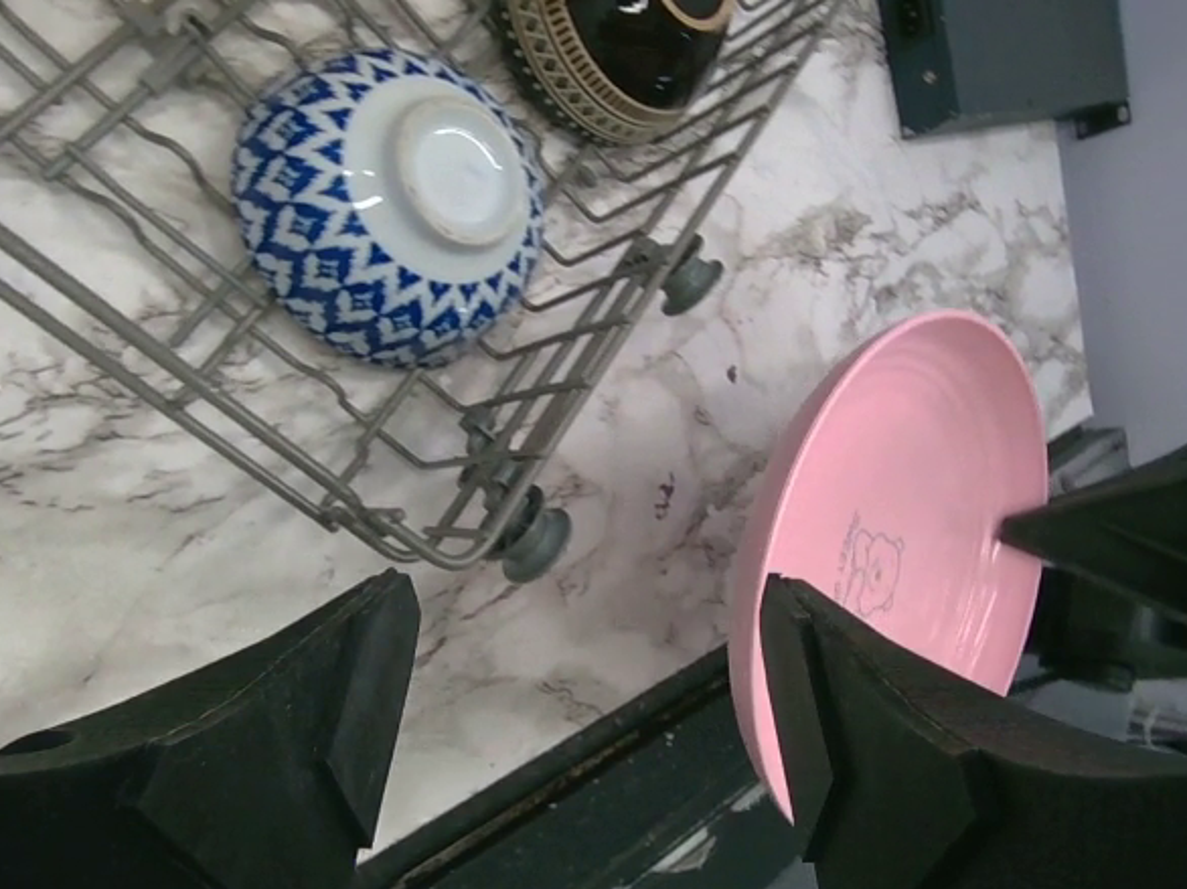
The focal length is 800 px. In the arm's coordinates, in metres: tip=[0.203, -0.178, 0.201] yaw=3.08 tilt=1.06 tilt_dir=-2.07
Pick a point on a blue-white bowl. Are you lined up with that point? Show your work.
Blue-white bowl: pixel (387, 191)
Going straight down, the gripper lands at: (297, 559)
Offset right in the image ~ 0.007 m
Offset up in the image ~ 0.120 m
Image right, in the arm's axes = (cos(yaw), sin(yaw)) = (cos(3.08), sin(3.08)) = (-0.998, 0.062)
Image up, in the arm's axes = (-sin(yaw), cos(yaw)) = (-0.062, -0.998)
Move = offset right * image right + offset up * image up = 0.007 * (-0.998, 0.062) + 0.120 * (-0.062, -0.998) = (-0.014, -0.119) m
Goal = tip + move = (0.203, -0.178) + (-0.014, -0.119) = (0.189, -0.297) m
Distance to move = sqrt((-0.014)**2 + (-0.119)**2) = 0.120 m
Lined up (within 0.02 m)? 0.120 >= 0.02, so no
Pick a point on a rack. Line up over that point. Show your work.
Rack: pixel (410, 460)
Going straight down, the gripper lands at: (297, 559)
Offset right in the image ~ 0.041 m
Offset up in the image ~ 0.039 m
Image right, in the arm's axes = (cos(yaw), sin(yaw)) = (cos(3.08), sin(3.08)) = (-0.998, 0.062)
Image up, in the arm's axes = (-sin(yaw), cos(yaw)) = (-0.062, -0.998)
Move = offset right * image right + offset up * image up = 0.041 * (-0.998, 0.062) + 0.039 * (-0.062, -0.998) = (-0.043, -0.036) m
Goal = tip + move = (0.203, -0.178) + (-0.043, -0.036) = (0.160, -0.214) m
Distance to move = sqrt((-0.043)**2 + (-0.036)**2) = 0.056 m
Lined up before the move (within 0.02 m)? 0.056 >= 0.02, so no
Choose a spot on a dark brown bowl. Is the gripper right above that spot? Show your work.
Dark brown bowl: pixel (612, 69)
Going straight down, the gripper lands at: (297, 559)
Offset right in the image ~ 0.106 m
Offset up in the image ~ 0.202 m
Image right, in the arm's axes = (cos(yaw), sin(yaw)) = (cos(3.08), sin(3.08)) = (-0.998, 0.062)
Image up, in the arm's axes = (-sin(yaw), cos(yaw)) = (-0.062, -0.998)
Move = offset right * image right + offset up * image up = 0.106 * (-0.998, 0.062) + 0.202 * (-0.062, -0.998) = (-0.118, -0.195) m
Goal = tip + move = (0.203, -0.178) + (-0.118, -0.195) = (0.085, -0.373) m
Distance to move = sqrt((-0.118)**2 + (-0.195)**2) = 0.228 m
Lined up (within 0.02 m)? 0.228 >= 0.02, so no
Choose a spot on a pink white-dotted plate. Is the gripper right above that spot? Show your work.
Pink white-dotted plate: pixel (896, 470)
Going straight down, the gripper lands at: (297, 559)
Offset right in the image ~ 0.186 m
Offset up in the image ~ 0.035 m
Image right, in the arm's axes = (cos(yaw), sin(yaw)) = (cos(3.08), sin(3.08)) = (-0.998, 0.062)
Image up, in the arm's axes = (-sin(yaw), cos(yaw)) = (-0.062, -0.998)
Move = offset right * image right + offset up * image up = 0.186 * (-0.998, 0.062) + 0.035 * (-0.062, -0.998) = (-0.188, -0.023) m
Goal = tip + move = (0.203, -0.178) + (-0.188, -0.023) = (0.015, -0.201) m
Distance to move = sqrt((-0.188)**2 + (-0.023)**2) = 0.189 m
Lined up (within 0.02 m)? 0.189 >= 0.02, so no
